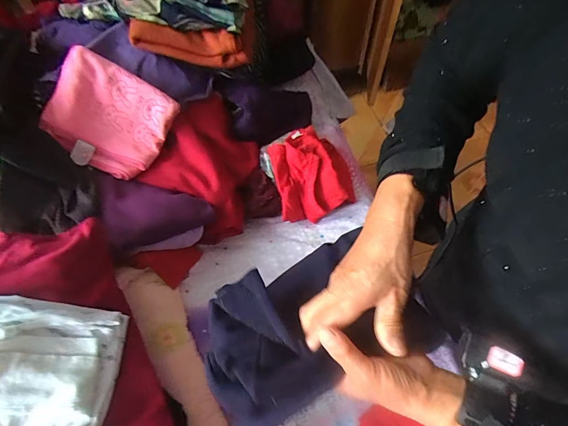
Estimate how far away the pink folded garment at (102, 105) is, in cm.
61.6
